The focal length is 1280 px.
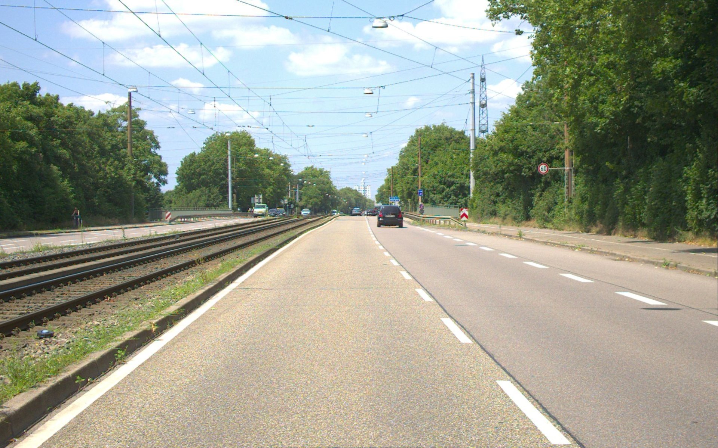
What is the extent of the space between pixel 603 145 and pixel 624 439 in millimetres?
52979

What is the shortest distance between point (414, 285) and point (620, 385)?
1266 centimetres

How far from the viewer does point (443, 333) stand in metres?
15.0

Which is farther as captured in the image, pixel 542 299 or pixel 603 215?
pixel 603 215

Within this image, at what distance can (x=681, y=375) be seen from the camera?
11558 mm

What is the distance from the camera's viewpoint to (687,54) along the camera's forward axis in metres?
41.2

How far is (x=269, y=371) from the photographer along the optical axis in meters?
11.5

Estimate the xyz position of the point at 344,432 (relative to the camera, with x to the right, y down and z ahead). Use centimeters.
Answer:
(-8, 142, 857)

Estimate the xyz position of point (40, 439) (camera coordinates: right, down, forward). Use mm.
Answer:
(-2021, 1401, 8189)

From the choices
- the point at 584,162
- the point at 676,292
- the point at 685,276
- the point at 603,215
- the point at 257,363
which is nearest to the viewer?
the point at 257,363

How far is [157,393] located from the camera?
10.2m

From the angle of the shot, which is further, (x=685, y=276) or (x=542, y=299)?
(x=685, y=276)

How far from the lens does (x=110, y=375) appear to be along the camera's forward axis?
11.3m

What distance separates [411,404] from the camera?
32.1 ft

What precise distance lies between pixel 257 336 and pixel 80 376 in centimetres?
443

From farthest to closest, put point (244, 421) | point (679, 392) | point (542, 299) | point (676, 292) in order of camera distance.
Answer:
point (676, 292) > point (542, 299) > point (679, 392) > point (244, 421)

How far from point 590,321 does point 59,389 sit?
352 inches

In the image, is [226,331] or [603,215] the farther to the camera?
[603,215]

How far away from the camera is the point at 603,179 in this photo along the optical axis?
63862 mm

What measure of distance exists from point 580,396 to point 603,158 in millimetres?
54282

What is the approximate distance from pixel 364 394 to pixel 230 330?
5.27 m

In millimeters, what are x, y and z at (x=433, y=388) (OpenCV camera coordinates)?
(633, 1390, 10563)

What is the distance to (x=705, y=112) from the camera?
135ft
